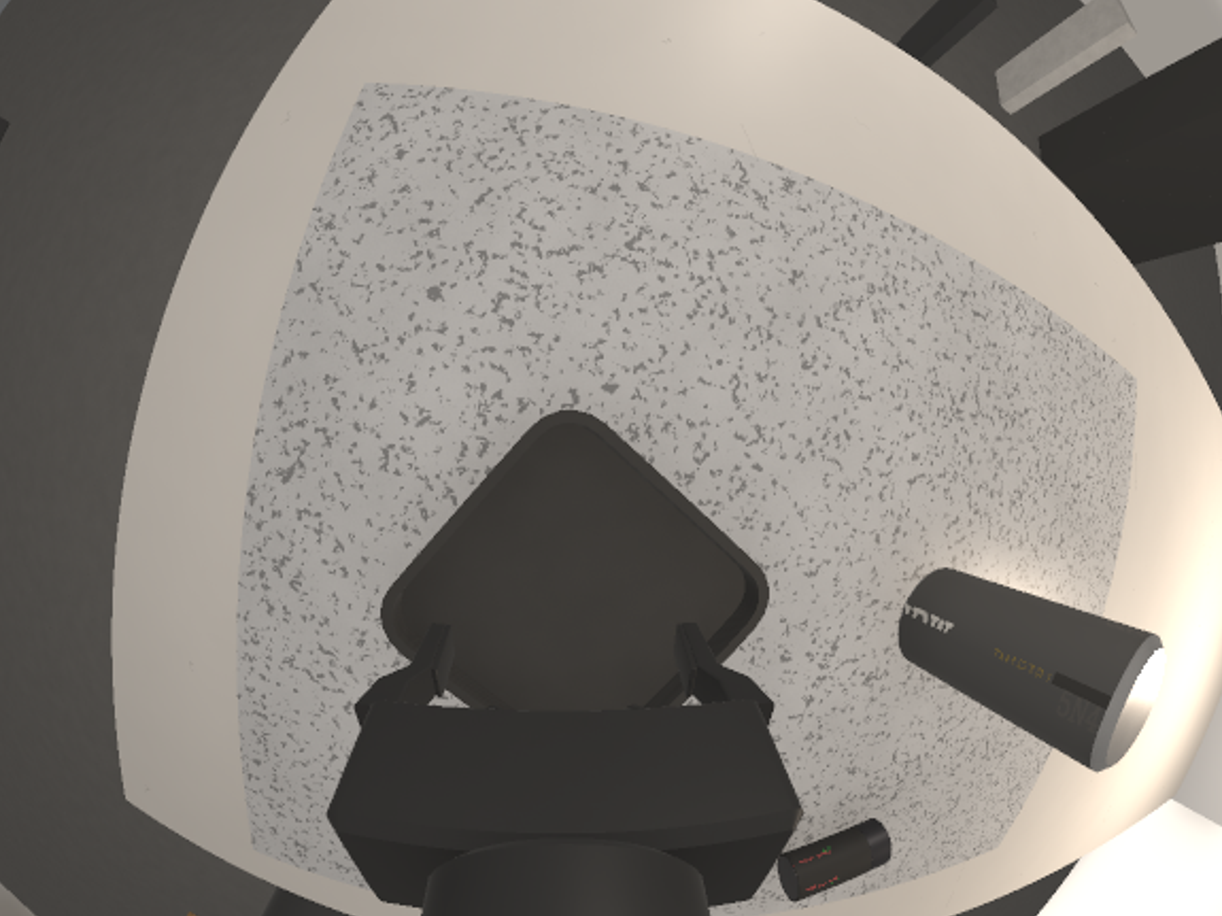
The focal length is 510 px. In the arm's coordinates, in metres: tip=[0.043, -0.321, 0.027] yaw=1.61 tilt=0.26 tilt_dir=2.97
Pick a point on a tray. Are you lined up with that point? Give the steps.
Tray: at (574, 579)
Spot straight below the gripper: (560, 613)
Offset right in the picture ≈ 0.006 m
Offset up in the picture ≈ 0.015 m
Picture right, in the arm's axes = (cos(yaw), sin(yaw)) = (cos(1.61), sin(1.61)) = (-0.039, 0.999)
Picture up, in the arm's axes = (-sin(yaw), cos(yaw)) = (-0.999, -0.039)
Move = offset right × picture right + offset up × picture up = 0.006 × (-0.039, 0.999) + 0.015 × (-0.999, -0.039) = (-0.015, 0.005) m
New position = tip + move = (0.043, -0.321) + (-0.015, 0.005) = (0.028, -0.316) m
Distance to move = √((-0.015)² + 0.005²) = 0.016 m
Lined up (within 0.02 m)? 0.016 < 0.02, so yes
